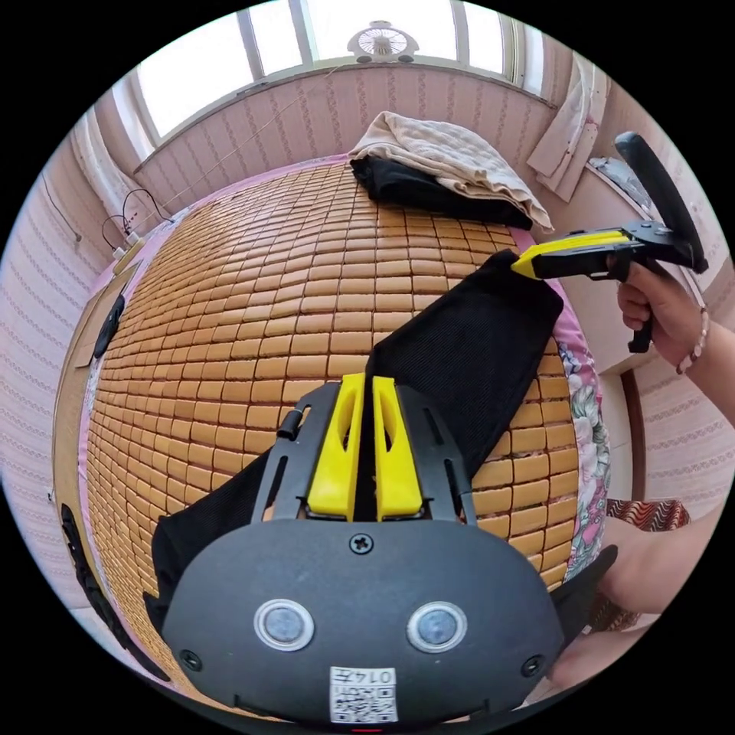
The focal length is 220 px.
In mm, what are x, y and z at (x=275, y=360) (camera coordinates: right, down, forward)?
(-87, -14, 187)

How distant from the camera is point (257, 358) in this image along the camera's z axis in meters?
0.192

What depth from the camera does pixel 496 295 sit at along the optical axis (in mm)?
182

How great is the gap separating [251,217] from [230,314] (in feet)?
0.790

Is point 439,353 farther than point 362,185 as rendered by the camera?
No

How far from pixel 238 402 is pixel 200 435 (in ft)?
0.188

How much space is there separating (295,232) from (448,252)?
8.37 inches

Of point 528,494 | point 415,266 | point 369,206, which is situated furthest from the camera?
point 369,206

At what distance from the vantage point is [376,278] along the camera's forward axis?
208mm

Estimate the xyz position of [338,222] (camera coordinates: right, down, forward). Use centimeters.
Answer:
(-4.4, -21.0, 25.2)

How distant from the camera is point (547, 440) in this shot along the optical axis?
0.140 m

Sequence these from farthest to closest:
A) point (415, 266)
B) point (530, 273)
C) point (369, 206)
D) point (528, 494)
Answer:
point (369, 206) > point (415, 266) > point (530, 273) > point (528, 494)

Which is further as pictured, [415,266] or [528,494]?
[415,266]

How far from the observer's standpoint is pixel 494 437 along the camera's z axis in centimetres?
14.0

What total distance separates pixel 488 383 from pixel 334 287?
170 mm

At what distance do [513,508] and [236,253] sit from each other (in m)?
0.448

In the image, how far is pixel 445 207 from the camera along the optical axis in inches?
8.72

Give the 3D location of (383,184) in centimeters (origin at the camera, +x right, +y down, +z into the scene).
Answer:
(1.7, -22.9, 19.9)

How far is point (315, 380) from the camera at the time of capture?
0.580 feet

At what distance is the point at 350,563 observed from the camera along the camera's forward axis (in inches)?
1.60

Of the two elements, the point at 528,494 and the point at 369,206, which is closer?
the point at 528,494

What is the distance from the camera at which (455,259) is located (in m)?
0.209

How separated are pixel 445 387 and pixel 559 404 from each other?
115 millimetres
